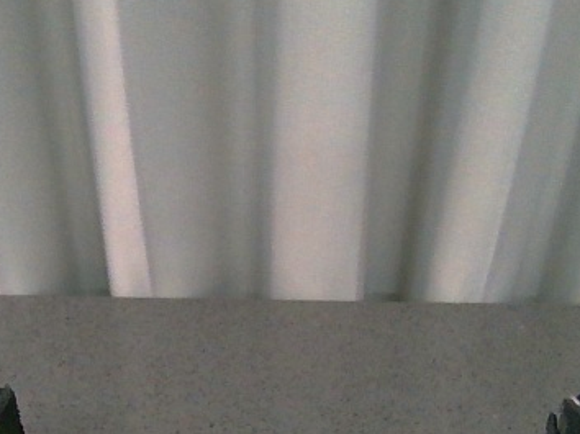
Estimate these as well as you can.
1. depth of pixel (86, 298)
637 mm
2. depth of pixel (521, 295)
693 mm
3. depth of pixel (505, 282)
666 mm
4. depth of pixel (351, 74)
557 mm
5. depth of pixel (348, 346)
581 mm
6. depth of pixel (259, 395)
514 mm
